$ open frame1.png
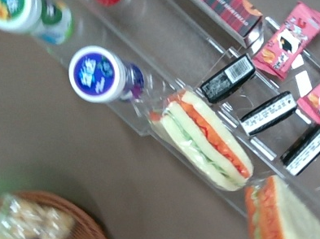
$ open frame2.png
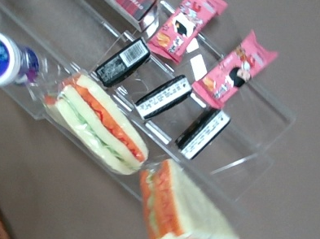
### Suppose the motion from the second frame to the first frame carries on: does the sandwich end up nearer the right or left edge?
right

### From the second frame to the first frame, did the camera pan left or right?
left

